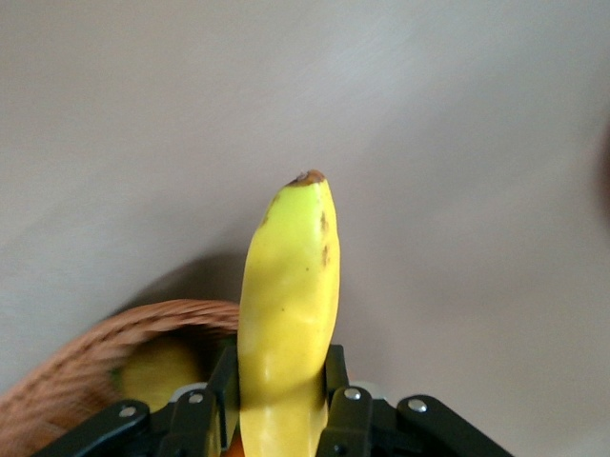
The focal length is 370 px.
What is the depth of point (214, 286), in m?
0.31
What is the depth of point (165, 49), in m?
0.27
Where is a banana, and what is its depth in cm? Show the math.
Pixel: (289, 304)
Endpoints: (240, 309), (335, 318)
Apparent span = sqrt((335 - 240)**2 + (318 - 309)**2) = 95 px
True span ~ 3.7 cm
Depth = focal length * true span / apparent span = 370 * 3.7 / 95 = 14.4 cm
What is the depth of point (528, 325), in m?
0.34
